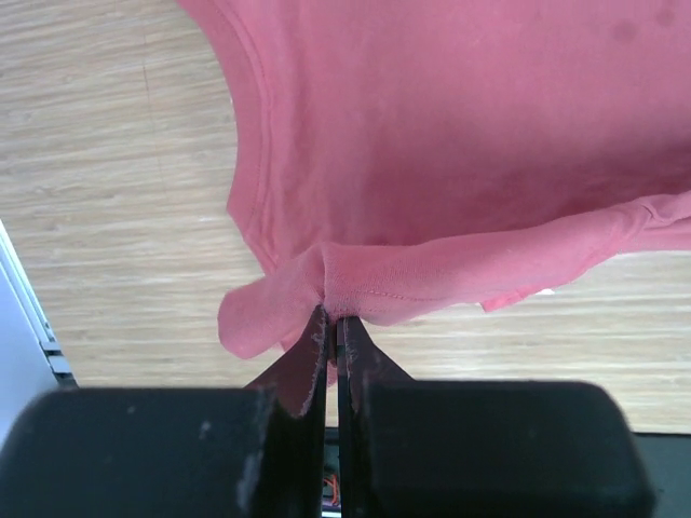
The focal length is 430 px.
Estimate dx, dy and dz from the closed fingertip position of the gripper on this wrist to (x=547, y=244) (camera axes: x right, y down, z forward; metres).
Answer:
(0.111, -0.027, 0.076)

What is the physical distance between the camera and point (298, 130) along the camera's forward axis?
0.979ft

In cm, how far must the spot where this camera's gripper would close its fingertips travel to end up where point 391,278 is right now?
3.2

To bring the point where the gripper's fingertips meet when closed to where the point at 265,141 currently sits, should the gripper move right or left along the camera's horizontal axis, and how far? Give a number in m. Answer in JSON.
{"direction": "left", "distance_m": 0.056}

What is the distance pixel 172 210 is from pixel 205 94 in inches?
3.84

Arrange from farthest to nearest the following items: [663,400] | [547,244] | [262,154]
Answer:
[663,400], [262,154], [547,244]

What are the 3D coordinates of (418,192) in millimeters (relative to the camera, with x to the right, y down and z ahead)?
(51, -49, 302)

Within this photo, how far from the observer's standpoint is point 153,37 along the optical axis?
11.39 inches

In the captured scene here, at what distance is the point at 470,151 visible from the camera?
28.5 cm

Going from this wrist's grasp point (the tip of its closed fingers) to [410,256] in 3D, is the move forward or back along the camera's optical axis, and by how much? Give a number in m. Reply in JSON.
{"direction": "forward", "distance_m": 0.033}

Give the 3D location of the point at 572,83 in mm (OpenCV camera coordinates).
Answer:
(140, -110, 259)

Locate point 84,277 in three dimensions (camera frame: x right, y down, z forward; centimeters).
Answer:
(-24.0, 1.5, 38.5)

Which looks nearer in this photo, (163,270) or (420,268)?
(420,268)

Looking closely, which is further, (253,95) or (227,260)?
(227,260)

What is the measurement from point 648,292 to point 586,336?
0.053 m

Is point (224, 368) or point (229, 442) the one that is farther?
point (224, 368)

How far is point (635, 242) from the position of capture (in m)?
0.273

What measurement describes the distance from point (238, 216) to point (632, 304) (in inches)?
11.99

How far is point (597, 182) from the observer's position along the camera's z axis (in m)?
0.278

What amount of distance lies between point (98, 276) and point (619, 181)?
423mm

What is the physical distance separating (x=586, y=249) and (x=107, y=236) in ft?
1.194

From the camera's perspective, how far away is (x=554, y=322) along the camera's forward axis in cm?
32.5

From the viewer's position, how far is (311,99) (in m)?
0.289

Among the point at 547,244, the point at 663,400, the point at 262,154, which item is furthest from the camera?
the point at 663,400

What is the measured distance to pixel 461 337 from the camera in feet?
1.130

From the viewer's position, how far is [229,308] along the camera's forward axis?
194 millimetres

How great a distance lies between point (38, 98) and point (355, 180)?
0.830 ft
